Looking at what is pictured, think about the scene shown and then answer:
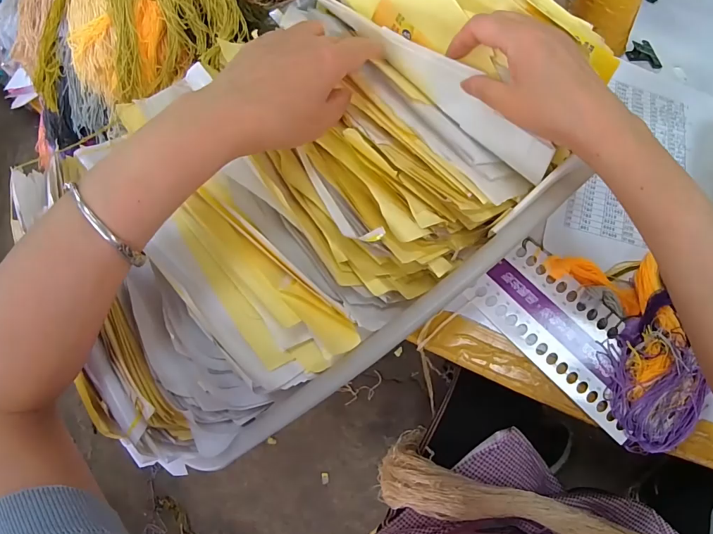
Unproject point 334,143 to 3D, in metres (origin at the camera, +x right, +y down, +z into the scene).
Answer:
(-0.018, -0.094, 0.325)

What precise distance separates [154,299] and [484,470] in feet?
1.41

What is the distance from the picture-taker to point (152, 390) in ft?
0.89

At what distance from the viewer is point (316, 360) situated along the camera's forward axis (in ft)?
1.04

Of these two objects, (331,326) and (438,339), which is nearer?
(331,326)

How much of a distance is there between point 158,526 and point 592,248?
1.29 metres

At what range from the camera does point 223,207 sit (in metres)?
0.33

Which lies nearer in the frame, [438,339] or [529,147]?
[529,147]

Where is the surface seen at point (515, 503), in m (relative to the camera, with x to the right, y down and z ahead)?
(0.174, 0.281, 0.432)

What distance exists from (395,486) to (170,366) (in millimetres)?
351

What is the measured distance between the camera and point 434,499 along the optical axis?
0.46 m

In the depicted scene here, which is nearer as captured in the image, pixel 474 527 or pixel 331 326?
pixel 331 326

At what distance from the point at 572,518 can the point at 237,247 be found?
47.0cm

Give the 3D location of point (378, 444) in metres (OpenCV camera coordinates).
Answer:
(0.042, 0.422, 0.979)

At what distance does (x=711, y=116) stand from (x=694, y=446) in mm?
405

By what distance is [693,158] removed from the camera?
390mm

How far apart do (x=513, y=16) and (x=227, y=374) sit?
336 mm

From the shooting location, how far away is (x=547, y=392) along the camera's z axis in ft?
1.19

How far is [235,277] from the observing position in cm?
31.6

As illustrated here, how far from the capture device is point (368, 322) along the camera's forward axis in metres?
0.31

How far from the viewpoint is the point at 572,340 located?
0.37 m
